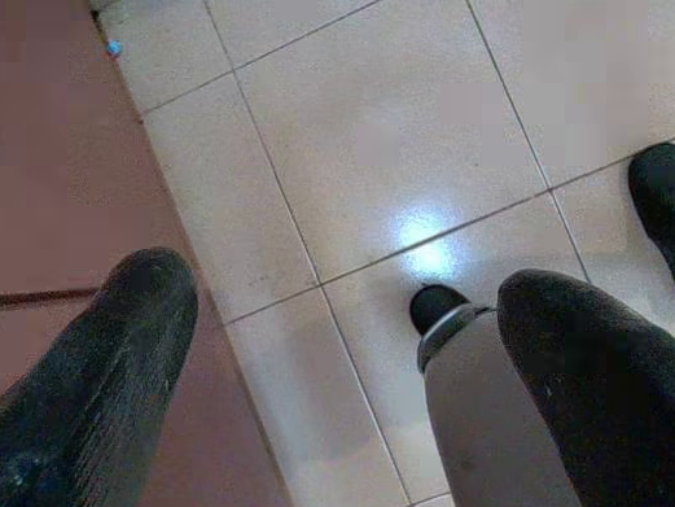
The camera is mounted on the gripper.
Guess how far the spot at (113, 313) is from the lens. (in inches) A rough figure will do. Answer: About 3 in
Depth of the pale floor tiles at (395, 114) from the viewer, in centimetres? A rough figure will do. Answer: About 64 cm
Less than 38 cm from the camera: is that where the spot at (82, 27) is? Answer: No
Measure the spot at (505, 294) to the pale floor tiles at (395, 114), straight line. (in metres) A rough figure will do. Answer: About 0.57 m
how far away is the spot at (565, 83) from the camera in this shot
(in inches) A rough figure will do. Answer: About 24 in
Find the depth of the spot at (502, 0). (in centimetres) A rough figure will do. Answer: About 63 cm
